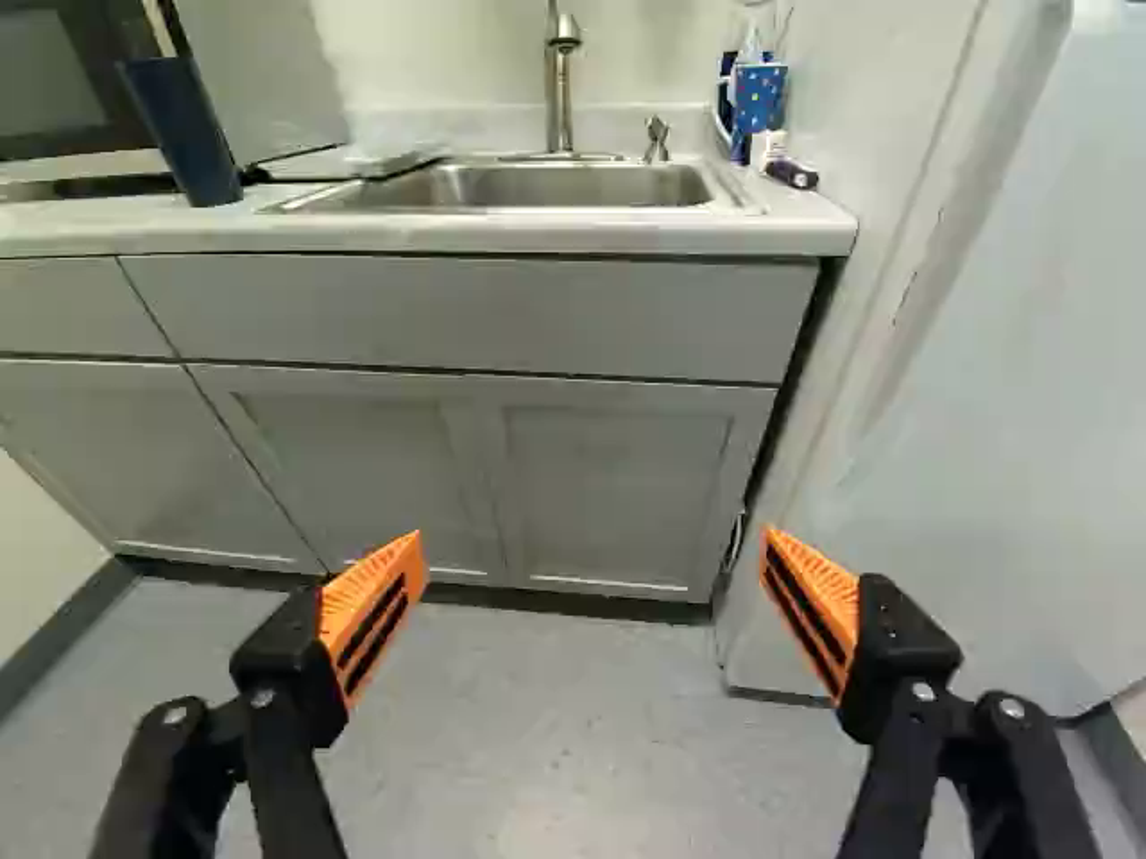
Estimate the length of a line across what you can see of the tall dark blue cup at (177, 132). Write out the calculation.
True span ≈ 7.8 cm
Edge pixels: (156, 142), (213, 116)
Span in the image = √((213 - 156)² + (142 - 116)²) = 63 px
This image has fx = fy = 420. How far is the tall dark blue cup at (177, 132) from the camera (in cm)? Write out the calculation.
Depth = focal length · true span / span in the image = 420 · 7.8 / 63 = 52.0 cm
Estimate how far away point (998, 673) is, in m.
0.628
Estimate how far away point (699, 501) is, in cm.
71.6
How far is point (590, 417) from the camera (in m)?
0.636
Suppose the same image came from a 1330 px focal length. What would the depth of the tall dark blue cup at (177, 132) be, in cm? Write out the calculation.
Depth = focal length · true span / span in the image = 1330 · 7.8 / 63 = 164.7 cm
